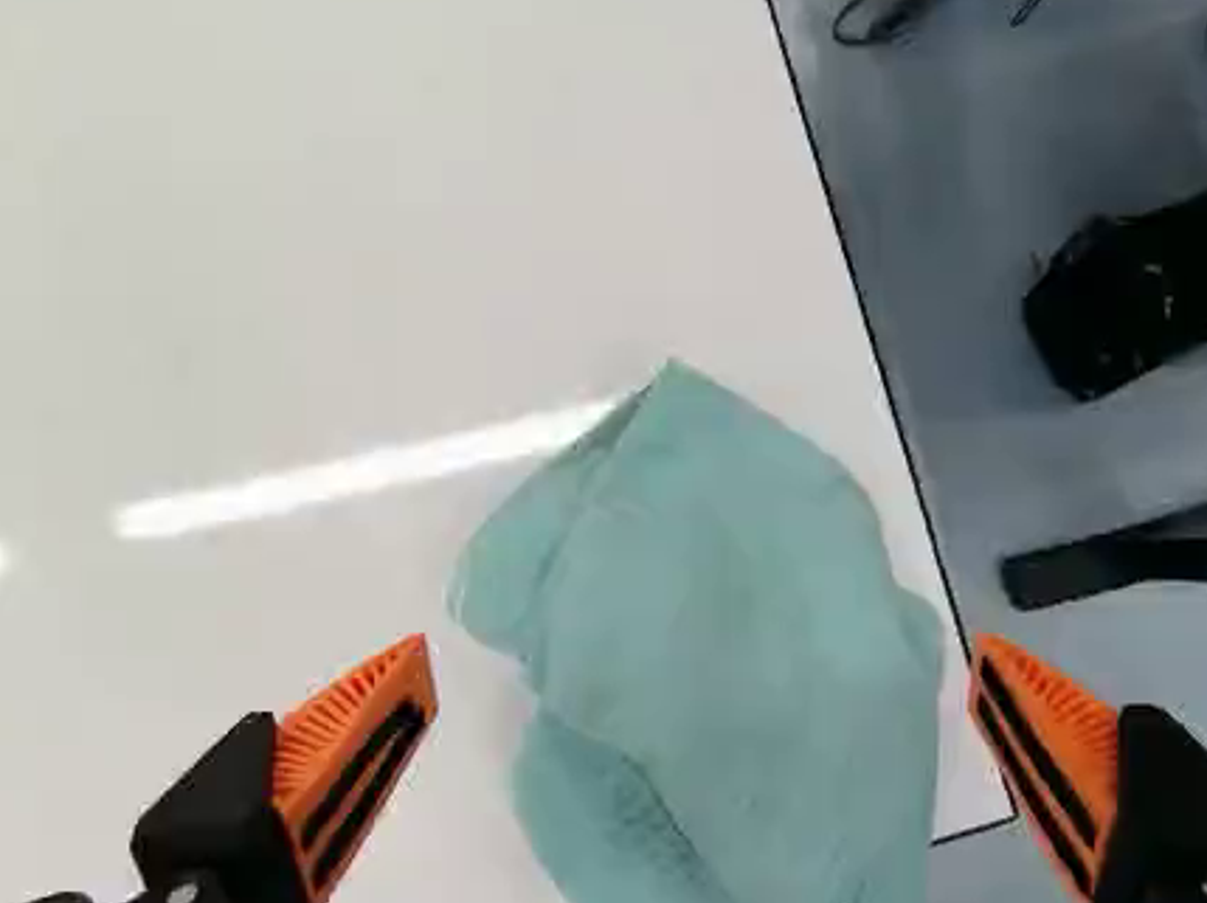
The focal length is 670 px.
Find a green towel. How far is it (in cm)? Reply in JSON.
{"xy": [696, 600], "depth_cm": 23.7}
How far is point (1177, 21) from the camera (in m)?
1.15
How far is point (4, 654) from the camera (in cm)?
27.8
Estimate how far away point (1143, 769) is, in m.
0.11
